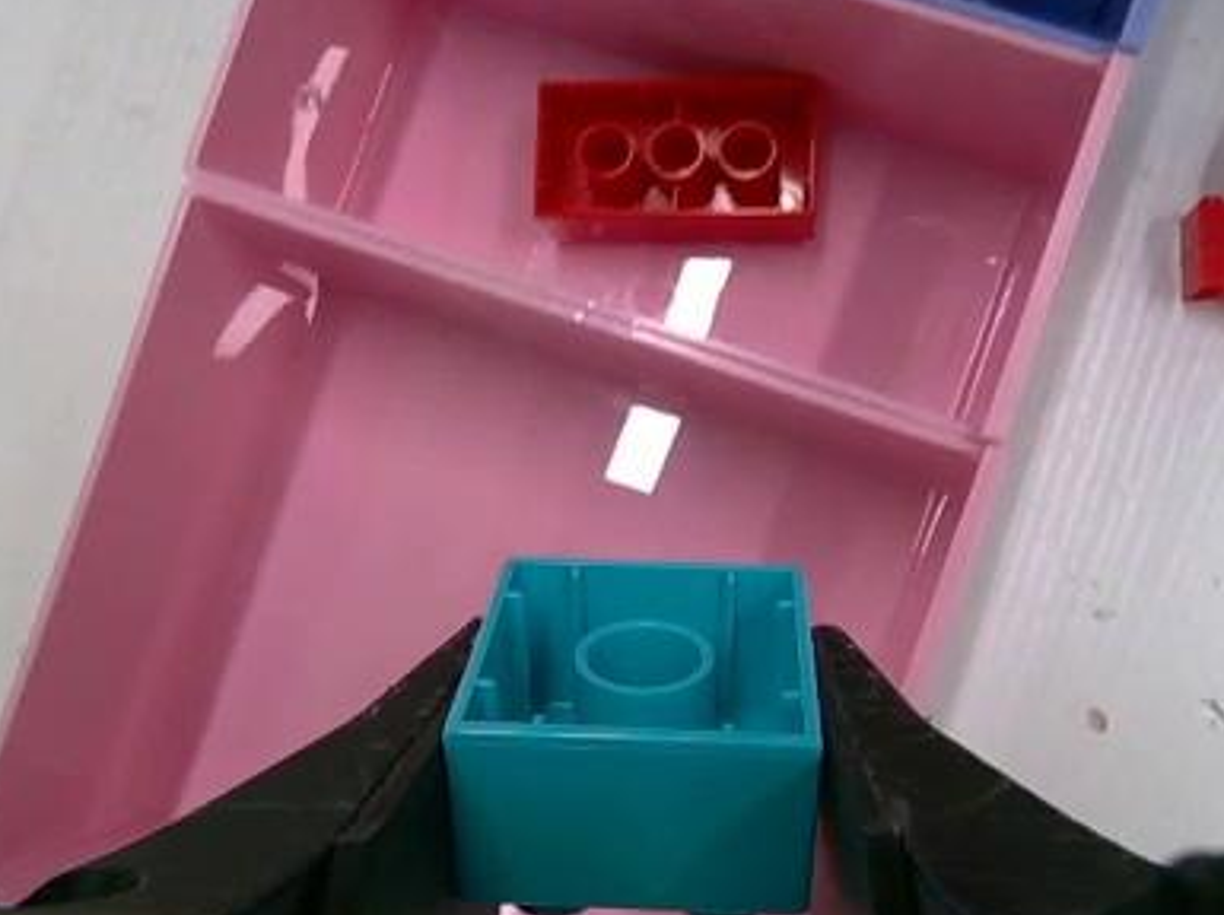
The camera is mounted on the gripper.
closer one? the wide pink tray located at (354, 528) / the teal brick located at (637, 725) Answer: The teal brick
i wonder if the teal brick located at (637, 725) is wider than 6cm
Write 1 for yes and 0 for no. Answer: 0
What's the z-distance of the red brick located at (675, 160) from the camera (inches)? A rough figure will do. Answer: 11in
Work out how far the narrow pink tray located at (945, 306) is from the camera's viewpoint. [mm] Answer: 293mm
